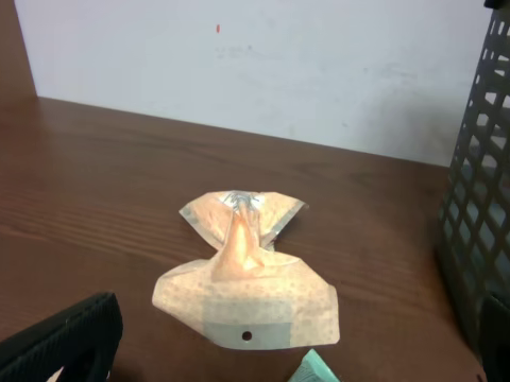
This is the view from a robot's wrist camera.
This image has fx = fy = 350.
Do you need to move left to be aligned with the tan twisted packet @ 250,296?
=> yes
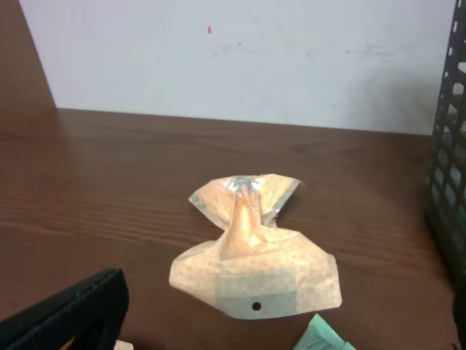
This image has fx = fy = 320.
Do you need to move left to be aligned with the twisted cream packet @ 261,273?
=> yes
